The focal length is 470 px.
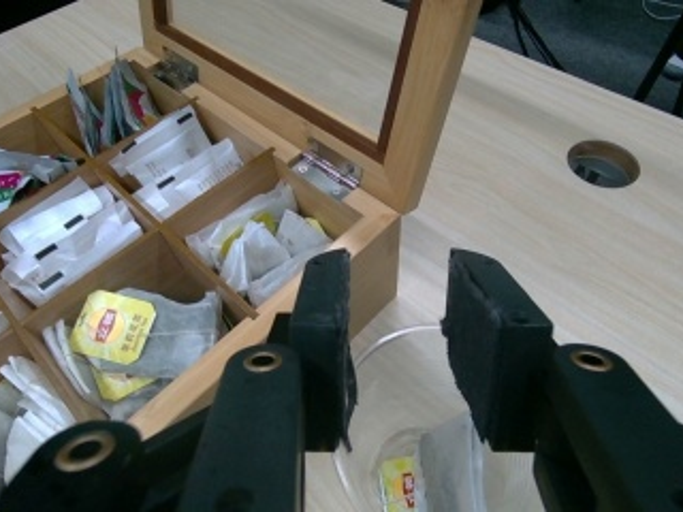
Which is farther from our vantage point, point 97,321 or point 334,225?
point 334,225

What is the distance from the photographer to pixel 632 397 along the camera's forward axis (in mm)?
60

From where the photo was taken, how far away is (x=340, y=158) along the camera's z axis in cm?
23.1

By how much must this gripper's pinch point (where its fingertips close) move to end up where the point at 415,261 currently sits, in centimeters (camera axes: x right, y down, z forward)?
(3.4, -0.3, 17.8)

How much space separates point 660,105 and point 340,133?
144.0 centimetres

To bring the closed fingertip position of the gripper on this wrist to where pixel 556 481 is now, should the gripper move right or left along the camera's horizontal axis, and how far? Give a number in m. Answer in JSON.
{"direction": "right", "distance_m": 0.019}

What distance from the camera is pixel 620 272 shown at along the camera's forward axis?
275 millimetres

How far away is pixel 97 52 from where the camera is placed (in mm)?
456

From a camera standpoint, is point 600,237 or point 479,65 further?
point 479,65

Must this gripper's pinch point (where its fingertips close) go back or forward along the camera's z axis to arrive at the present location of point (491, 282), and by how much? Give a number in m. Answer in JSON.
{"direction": "back", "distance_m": 0.027}

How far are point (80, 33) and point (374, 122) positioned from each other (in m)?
0.420

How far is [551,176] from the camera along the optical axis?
1.066 feet

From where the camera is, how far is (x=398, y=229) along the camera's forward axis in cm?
22.2

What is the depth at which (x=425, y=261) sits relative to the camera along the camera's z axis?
0.289 metres

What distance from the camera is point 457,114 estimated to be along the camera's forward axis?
14.56 inches

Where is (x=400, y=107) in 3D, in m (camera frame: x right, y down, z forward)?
(0.025, -0.063, 0.195)

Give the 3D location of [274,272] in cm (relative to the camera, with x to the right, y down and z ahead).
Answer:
(-3.1, 0.7, 21.5)

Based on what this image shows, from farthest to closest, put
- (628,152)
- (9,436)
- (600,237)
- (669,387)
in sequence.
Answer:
(628,152) > (600,237) > (669,387) > (9,436)

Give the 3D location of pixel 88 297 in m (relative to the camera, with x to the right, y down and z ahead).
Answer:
(-0.112, 0.018, 0.208)

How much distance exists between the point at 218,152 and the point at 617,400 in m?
0.242

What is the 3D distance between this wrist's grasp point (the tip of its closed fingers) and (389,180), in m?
0.111

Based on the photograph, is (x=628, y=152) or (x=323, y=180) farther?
(x=628, y=152)

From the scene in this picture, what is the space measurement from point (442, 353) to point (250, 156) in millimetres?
152

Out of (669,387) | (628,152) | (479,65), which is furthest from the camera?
(479,65)

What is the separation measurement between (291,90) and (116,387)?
6.59 inches

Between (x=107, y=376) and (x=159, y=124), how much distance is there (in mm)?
141

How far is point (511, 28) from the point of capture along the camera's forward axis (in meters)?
1.555
